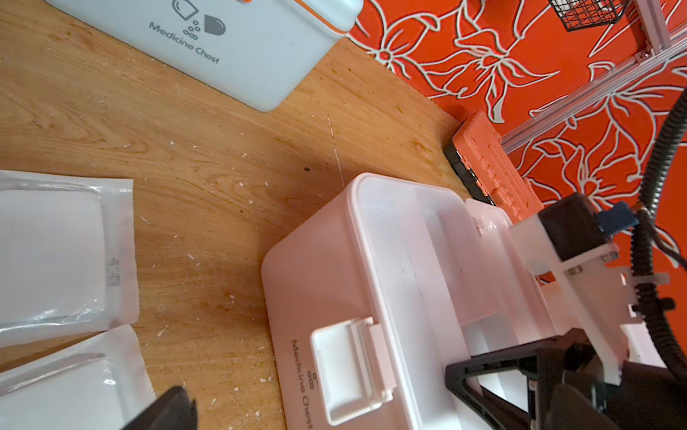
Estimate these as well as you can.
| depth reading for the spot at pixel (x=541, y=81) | 76 cm |
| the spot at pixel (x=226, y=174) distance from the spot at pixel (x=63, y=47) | 14 cm |
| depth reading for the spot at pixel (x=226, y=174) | 33 cm |
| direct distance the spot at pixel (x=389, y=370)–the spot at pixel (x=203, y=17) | 28 cm |
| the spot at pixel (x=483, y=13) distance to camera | 60 cm |
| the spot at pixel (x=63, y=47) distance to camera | 28 cm |
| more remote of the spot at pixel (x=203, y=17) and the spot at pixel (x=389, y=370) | the spot at pixel (x=203, y=17) |
